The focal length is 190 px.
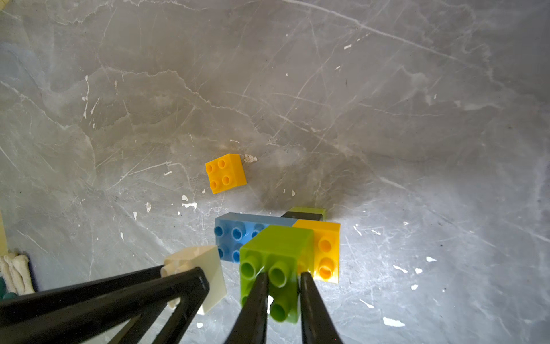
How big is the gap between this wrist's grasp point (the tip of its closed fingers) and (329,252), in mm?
33

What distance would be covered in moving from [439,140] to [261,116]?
148 millimetres

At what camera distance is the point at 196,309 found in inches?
4.09

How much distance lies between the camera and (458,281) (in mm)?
145

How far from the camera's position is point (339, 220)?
170mm

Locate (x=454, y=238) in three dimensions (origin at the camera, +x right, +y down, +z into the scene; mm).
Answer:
(129, 47, 144)

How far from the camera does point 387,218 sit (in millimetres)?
158

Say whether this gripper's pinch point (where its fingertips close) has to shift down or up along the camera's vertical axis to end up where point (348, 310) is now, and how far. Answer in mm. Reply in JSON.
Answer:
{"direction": "down", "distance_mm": 65}

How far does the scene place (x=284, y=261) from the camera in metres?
0.087

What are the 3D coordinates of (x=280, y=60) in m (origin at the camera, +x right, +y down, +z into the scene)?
(-0.002, -0.098, 0.180)

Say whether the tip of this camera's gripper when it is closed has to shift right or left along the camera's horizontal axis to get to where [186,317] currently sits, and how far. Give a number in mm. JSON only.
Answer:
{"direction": "left", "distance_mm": 50}

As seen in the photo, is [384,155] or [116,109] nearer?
[384,155]

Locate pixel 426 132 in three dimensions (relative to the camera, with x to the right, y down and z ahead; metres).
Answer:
(0.109, -0.028, 0.146)

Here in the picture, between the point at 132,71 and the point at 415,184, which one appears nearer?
the point at 415,184

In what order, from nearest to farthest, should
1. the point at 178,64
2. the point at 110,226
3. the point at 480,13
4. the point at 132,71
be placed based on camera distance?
the point at 480,13 → the point at 178,64 → the point at 132,71 → the point at 110,226

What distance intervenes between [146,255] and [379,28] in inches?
13.60

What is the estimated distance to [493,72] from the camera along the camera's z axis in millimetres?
132

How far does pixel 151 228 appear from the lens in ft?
0.807

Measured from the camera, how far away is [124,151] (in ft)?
0.831

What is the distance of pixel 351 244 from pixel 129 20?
13.86 inches

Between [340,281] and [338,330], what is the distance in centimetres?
4.4

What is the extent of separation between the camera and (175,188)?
229mm

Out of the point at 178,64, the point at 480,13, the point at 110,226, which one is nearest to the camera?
the point at 480,13

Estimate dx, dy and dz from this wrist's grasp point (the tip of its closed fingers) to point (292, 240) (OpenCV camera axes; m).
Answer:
(0.005, -0.017, 0.007)

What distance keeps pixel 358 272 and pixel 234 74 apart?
211 millimetres

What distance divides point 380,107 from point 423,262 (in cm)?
11.9

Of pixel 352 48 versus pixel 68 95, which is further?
pixel 68 95
